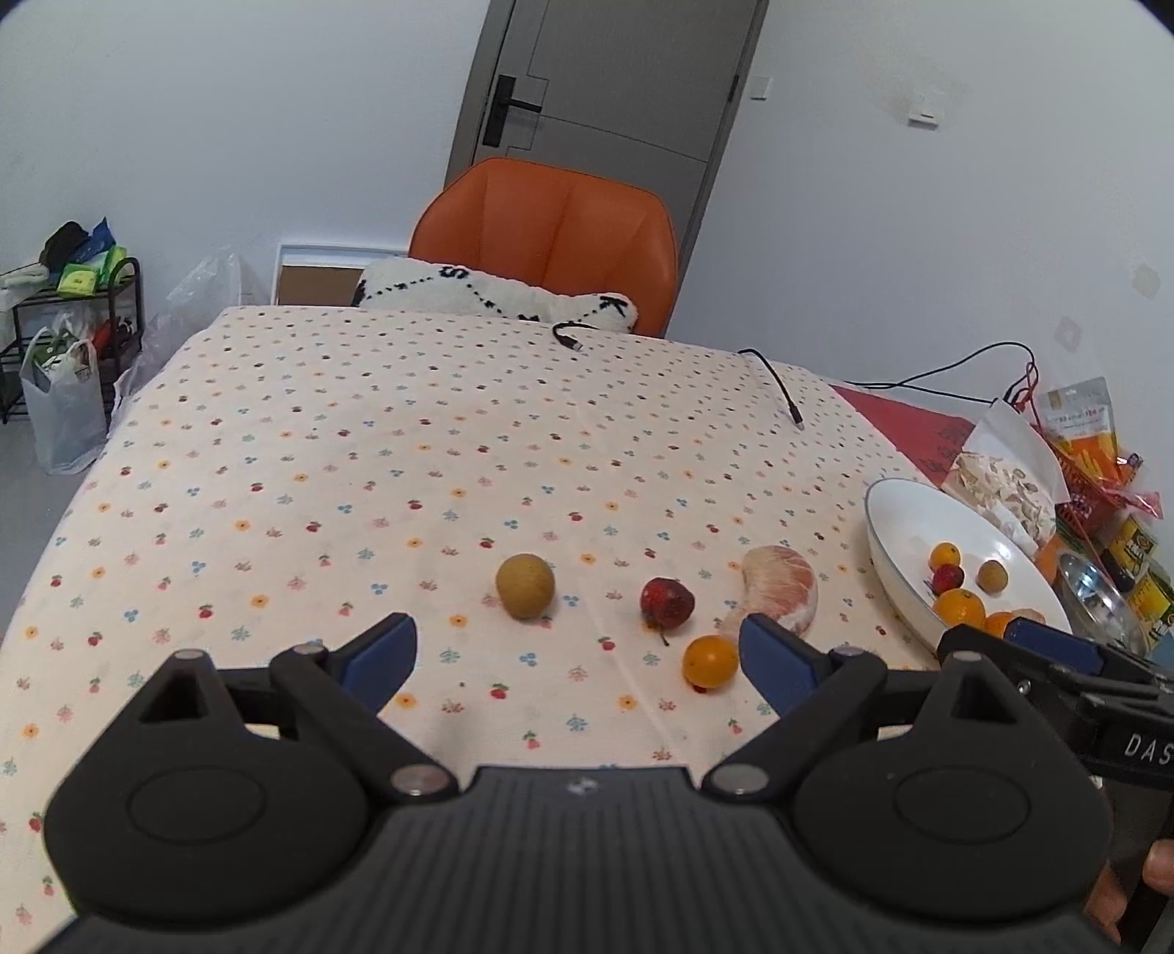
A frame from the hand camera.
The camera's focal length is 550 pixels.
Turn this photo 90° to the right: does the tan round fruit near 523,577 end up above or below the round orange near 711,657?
above
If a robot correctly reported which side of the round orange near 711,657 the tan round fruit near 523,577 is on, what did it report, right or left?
left
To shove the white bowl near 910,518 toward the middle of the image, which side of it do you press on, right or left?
right
